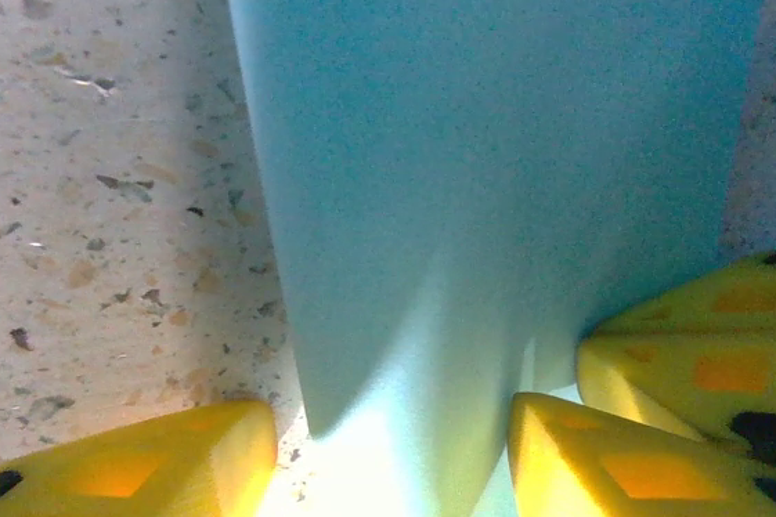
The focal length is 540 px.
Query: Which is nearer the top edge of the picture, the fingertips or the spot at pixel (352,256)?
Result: the spot at pixel (352,256)
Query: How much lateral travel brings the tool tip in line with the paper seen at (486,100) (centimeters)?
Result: right 1.5
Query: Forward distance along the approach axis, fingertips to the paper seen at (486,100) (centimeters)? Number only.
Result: 1.1
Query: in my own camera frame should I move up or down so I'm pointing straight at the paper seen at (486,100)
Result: up
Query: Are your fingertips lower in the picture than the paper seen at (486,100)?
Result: yes
